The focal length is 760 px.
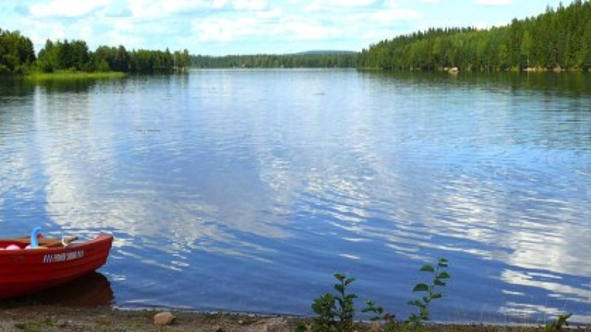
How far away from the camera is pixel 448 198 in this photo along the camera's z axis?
33.6 metres

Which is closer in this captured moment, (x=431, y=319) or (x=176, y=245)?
(x=431, y=319)

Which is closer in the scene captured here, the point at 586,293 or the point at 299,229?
the point at 586,293

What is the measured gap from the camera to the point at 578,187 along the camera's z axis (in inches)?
1403

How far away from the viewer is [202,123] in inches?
2920

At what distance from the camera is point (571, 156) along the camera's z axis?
4554 centimetres

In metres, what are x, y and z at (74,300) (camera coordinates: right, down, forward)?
(-6.30, 3.83, 21.89)

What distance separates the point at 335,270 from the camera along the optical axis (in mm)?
23306

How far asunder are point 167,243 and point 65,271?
5.38 m

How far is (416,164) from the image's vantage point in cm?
4385

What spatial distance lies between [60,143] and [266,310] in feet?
131

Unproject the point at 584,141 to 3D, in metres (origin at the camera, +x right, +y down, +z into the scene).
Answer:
(20.00, -1.66, 52.04)

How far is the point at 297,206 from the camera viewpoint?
1285 inches

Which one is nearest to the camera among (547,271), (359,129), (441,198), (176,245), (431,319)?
(431,319)

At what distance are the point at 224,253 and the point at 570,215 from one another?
13.9 meters

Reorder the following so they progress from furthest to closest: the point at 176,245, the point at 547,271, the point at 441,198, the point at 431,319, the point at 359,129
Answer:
the point at 359,129
the point at 441,198
the point at 176,245
the point at 547,271
the point at 431,319

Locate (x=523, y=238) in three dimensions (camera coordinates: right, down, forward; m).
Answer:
(7.97, 2.52, 26.37)

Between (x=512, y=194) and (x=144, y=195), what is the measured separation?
670 inches

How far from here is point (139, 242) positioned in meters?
27.4

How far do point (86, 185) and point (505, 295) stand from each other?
24.5m

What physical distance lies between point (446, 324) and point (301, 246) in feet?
28.1

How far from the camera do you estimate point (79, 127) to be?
226ft
